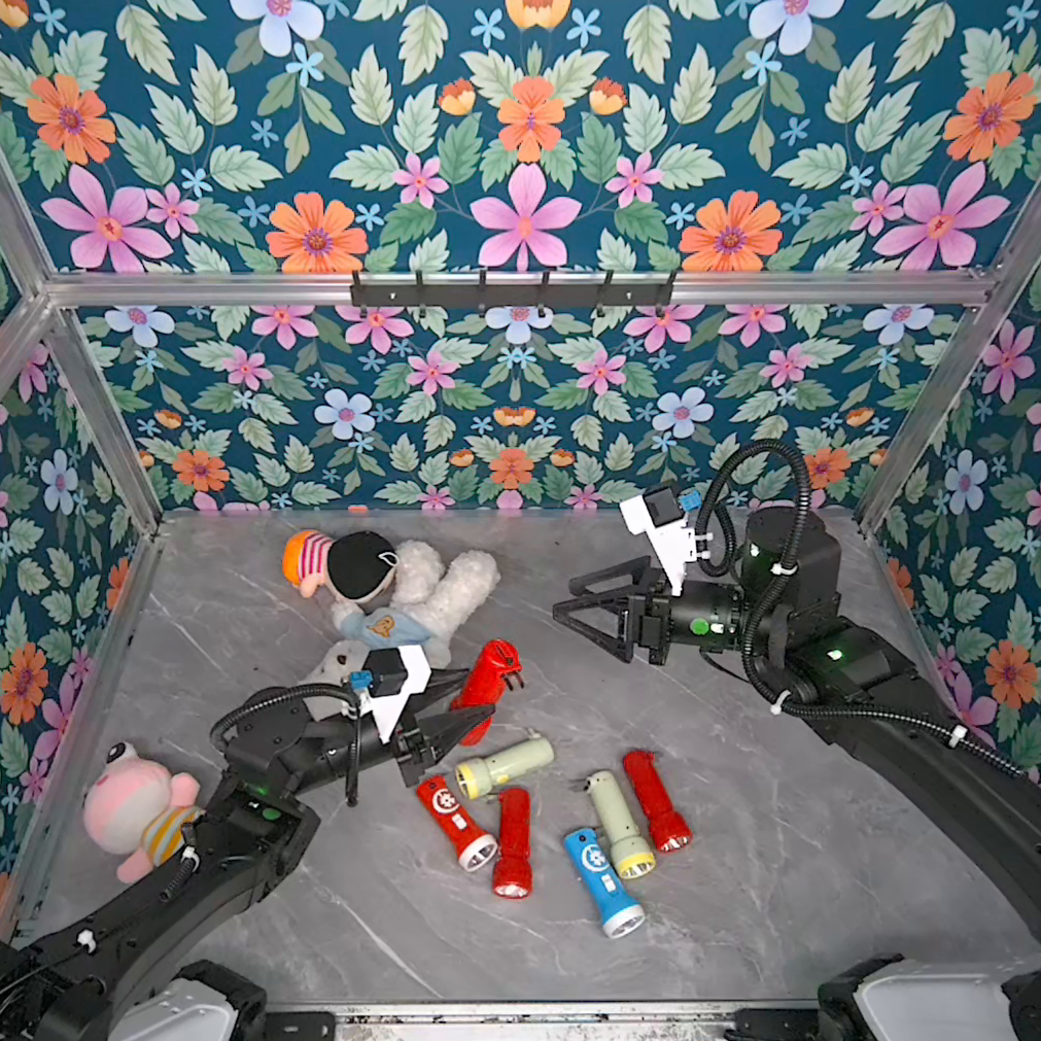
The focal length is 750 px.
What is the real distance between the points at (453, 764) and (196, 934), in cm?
43.2
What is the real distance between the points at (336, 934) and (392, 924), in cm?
6.3
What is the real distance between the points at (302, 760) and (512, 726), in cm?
42.1
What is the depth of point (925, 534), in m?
1.126
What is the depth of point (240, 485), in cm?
122.1
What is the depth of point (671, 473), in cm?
120.4
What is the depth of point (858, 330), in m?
1.015
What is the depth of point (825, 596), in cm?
57.4
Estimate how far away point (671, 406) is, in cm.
110.7
